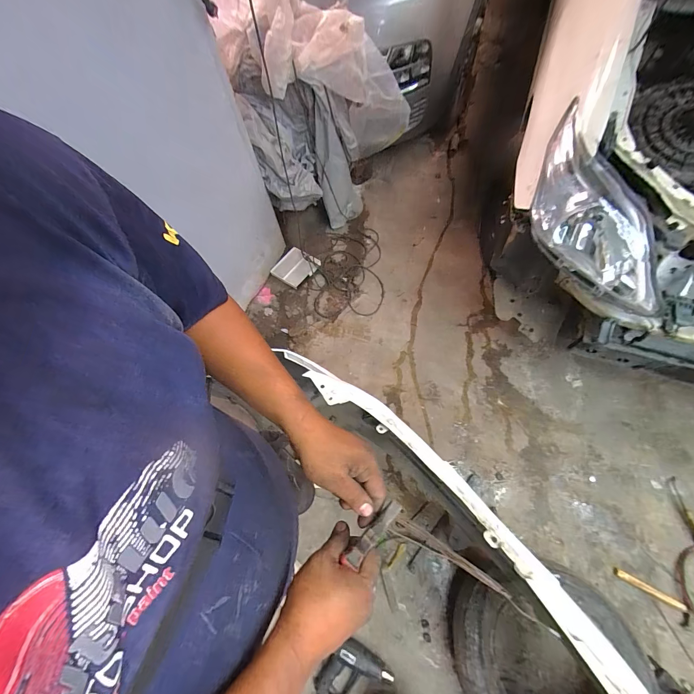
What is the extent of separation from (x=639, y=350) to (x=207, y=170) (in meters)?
1.859

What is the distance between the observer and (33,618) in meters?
0.163

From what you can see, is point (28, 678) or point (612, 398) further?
point (612, 398)

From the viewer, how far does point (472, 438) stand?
137.4cm

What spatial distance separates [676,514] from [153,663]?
172.9 centimetres

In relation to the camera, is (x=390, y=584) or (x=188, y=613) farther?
(x=390, y=584)

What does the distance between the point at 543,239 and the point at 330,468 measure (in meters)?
1.044

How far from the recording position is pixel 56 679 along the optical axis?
6.73 inches

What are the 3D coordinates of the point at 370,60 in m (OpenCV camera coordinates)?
(0.115, -1.375, 1.545)

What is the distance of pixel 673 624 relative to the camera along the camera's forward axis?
1.066 m

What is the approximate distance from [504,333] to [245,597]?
5.062ft

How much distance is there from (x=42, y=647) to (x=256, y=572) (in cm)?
17.6

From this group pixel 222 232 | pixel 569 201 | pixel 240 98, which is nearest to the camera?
pixel 569 201

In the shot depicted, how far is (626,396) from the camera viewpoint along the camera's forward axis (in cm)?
139.9

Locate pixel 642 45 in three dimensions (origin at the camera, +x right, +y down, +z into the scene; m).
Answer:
(0.884, -0.902, 0.963)

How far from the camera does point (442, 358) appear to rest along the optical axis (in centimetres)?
154.2

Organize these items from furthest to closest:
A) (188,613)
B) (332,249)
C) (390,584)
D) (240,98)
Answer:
(332,249)
(240,98)
(390,584)
(188,613)

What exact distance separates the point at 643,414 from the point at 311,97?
1933 mm

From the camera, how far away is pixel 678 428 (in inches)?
52.53

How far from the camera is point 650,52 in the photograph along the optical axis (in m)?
1.183

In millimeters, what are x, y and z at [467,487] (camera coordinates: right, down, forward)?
(348, 406, 928)

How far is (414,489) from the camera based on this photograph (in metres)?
1.288

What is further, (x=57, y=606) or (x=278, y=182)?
(x=278, y=182)
